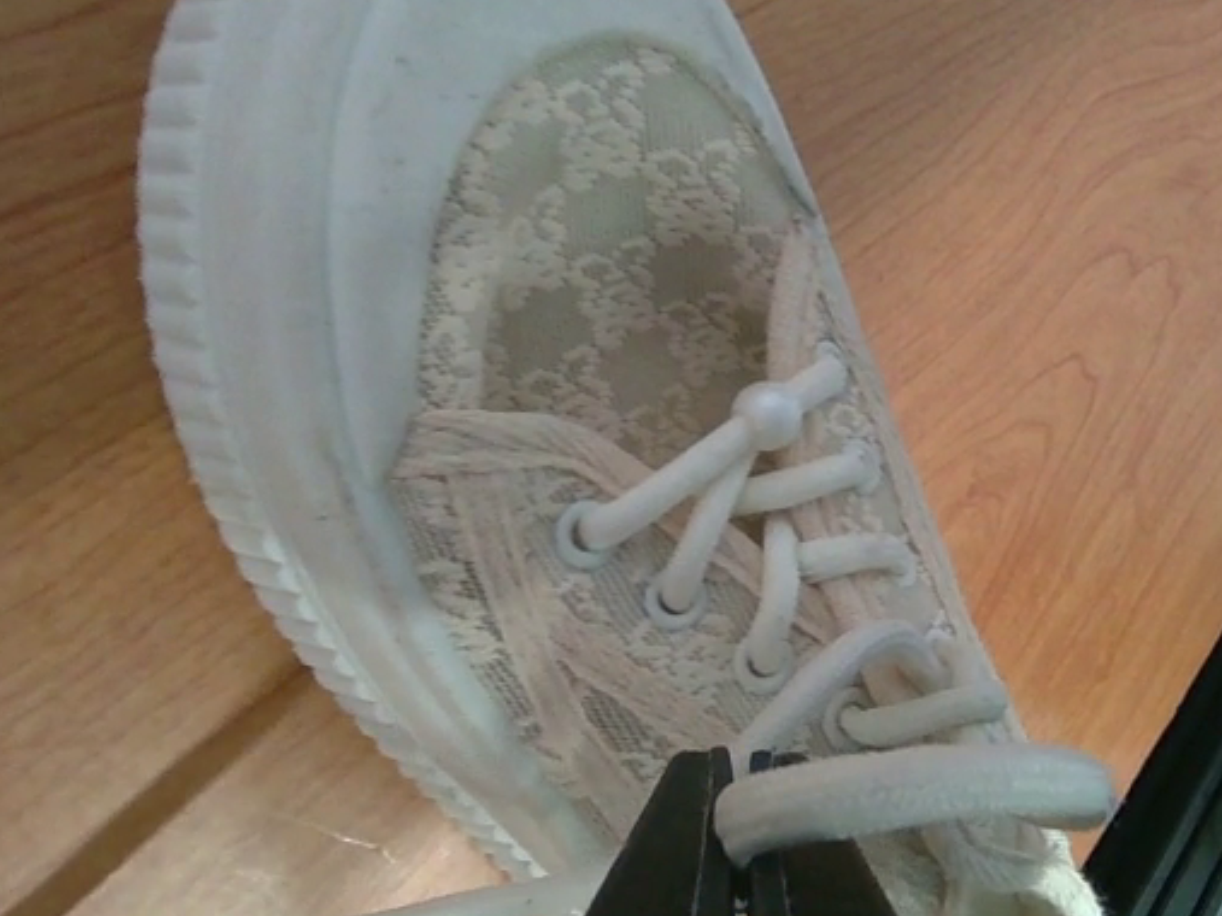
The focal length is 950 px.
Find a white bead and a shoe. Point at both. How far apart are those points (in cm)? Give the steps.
White bead: at (770, 406), depth ≈ 12.9 cm
Shoe: at (548, 459), depth ≈ 12.0 cm
Difference across the image ≈ 2.9 cm
Depth difference = 12.9 - 12.0 = 0.9 cm
Distance = sqrt(difference across the image^2 + depth difference^2) = sqrt(2.9^2 + 0.9^2) = 3.0 cm
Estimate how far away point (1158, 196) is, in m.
0.304
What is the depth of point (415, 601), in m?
0.115
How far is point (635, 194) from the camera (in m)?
0.132
